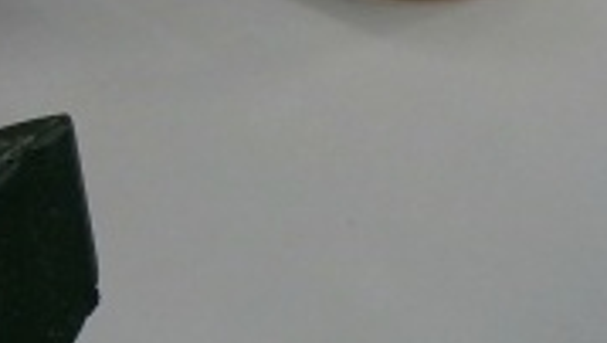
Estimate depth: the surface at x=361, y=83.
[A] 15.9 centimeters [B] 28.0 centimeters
B
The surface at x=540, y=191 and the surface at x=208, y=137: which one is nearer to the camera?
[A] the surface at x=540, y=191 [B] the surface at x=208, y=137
A
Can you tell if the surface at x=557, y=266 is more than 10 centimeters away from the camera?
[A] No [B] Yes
B
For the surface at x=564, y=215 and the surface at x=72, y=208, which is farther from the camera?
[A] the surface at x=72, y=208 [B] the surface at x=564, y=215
B
